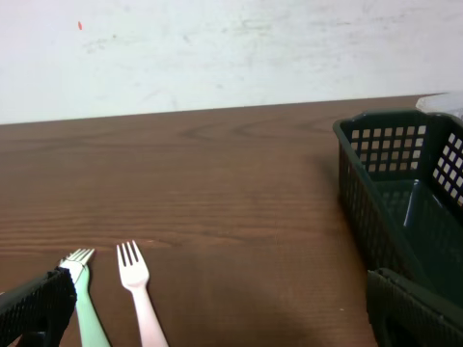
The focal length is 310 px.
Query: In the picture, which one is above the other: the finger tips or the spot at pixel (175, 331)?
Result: In the picture, the finger tips are above the spot at pixel (175, 331).
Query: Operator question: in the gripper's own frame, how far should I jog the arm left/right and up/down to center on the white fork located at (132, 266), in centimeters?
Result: It's 8.2 cm left and 14.6 cm down in the gripper's frame.
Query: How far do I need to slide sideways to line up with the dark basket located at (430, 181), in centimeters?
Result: 25.2 cm right, approximately.
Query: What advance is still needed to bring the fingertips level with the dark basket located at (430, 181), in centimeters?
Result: 25.4 cm along the approach axis.
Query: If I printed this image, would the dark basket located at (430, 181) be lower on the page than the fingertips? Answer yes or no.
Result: No.
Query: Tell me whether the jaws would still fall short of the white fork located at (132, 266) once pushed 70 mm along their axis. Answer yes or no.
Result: Yes.
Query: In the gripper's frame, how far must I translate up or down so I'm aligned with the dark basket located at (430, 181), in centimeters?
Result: Shift 9.6 cm down.
